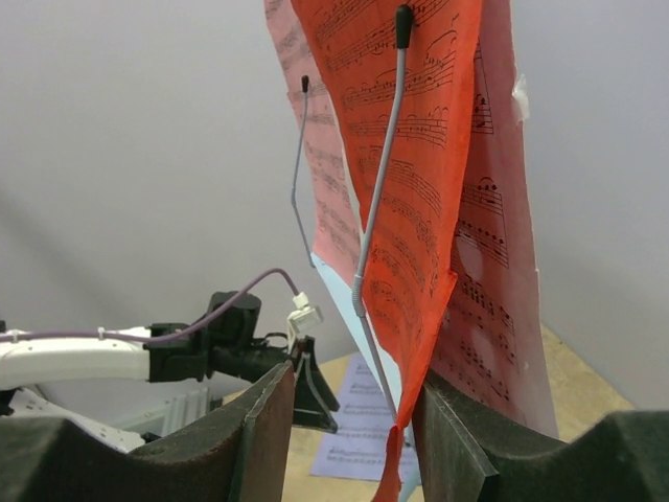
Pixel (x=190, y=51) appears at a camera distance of 76.7 centimeters.
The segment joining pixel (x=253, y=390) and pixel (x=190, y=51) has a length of 78.4 centimeters.
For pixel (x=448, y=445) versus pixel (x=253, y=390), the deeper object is pixel (x=253, y=390).
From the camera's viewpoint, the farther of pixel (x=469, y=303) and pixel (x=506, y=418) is pixel (x=469, y=303).
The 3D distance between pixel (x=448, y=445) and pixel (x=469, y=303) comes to 9.8 centimeters.
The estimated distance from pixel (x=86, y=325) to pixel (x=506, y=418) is 98.9 centimeters.
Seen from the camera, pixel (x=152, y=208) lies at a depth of 85.1 centimeters.
